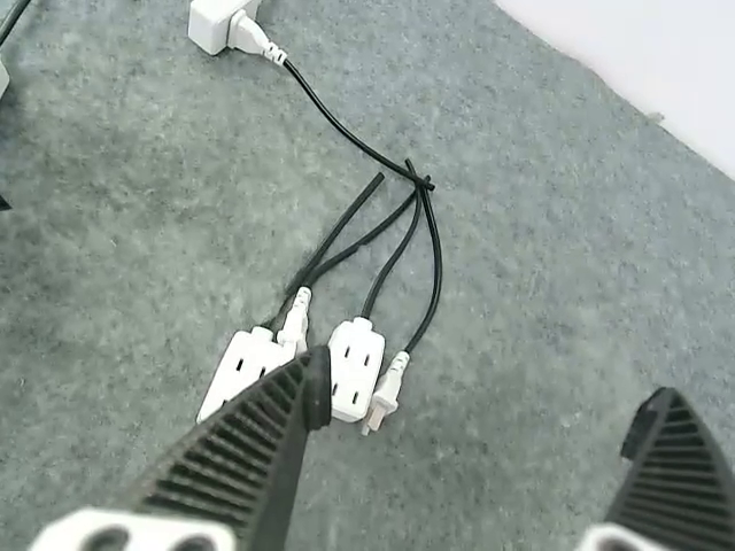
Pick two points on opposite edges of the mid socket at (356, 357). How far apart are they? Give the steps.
Physical span ~ 5.8 cm
Edges: (356, 317), (356, 421)
Apparent span = 421 - 317 = 104 px
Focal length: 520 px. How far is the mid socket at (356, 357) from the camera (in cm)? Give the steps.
Distance from the camera = focal length * physical span / apparent span = 520 * 5.8 / 104 = 29.0 cm
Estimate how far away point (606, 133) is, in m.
0.444
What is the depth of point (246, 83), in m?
0.335
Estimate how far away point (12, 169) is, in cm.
26.7
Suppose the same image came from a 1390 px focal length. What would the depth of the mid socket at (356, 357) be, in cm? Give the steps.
Distance from the camera = focal length * physical span / apparent span = 1390 * 5.8 / 104 = 77.5 cm
